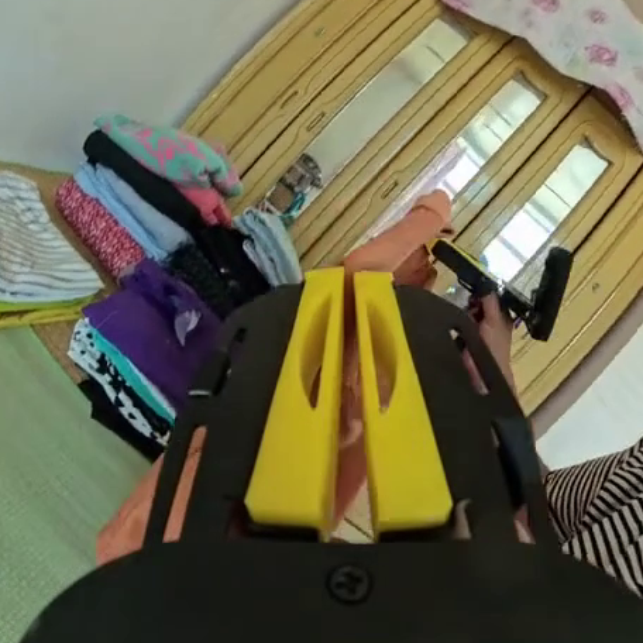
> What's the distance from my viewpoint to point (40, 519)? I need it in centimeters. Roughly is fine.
46 centimeters
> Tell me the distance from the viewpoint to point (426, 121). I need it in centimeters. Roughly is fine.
148 centimeters
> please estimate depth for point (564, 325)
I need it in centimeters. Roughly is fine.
156 centimeters
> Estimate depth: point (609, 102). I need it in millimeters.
1308 millimeters
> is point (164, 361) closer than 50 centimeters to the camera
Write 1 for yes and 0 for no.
0
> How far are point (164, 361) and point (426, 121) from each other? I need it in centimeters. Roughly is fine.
138 centimeters
